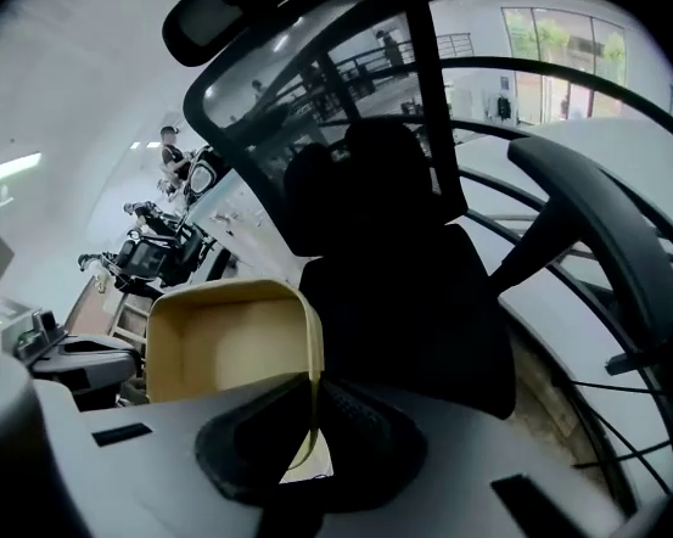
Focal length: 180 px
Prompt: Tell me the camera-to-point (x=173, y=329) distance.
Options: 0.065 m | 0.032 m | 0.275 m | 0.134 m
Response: 0.134 m

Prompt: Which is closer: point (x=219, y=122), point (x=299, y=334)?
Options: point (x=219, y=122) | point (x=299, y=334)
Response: point (x=299, y=334)

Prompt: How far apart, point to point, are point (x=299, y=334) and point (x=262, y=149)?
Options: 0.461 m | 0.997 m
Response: 0.461 m

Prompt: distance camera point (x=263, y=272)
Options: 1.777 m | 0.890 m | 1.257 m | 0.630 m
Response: 1.257 m

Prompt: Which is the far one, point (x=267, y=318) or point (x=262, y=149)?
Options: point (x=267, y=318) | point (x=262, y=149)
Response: point (x=262, y=149)

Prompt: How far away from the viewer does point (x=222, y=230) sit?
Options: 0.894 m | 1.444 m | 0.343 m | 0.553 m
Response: 0.894 m

